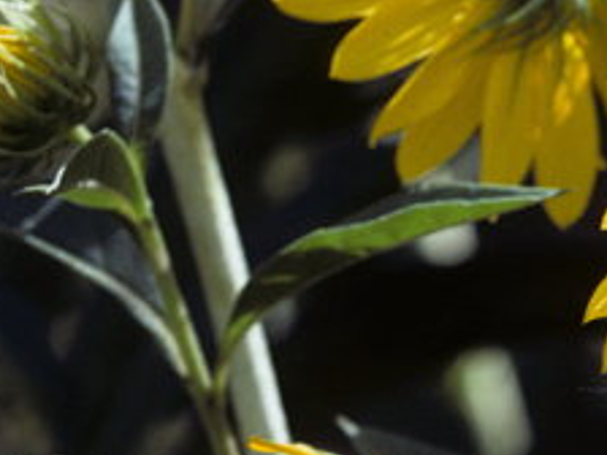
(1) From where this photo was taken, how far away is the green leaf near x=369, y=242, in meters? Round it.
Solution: Roughly 0.30 m from the viewpoint.
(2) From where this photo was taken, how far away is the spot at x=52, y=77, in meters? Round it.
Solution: Roughly 0.31 m from the viewpoint.
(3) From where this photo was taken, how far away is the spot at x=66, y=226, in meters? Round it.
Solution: Roughly 0.32 m from the viewpoint.
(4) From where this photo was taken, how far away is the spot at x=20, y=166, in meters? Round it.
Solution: Roughly 0.31 m from the viewpoint.
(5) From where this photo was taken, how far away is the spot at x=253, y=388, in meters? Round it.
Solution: Roughly 0.33 m from the viewpoint.
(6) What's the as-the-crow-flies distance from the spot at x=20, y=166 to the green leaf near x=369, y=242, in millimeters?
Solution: 51 mm or so.
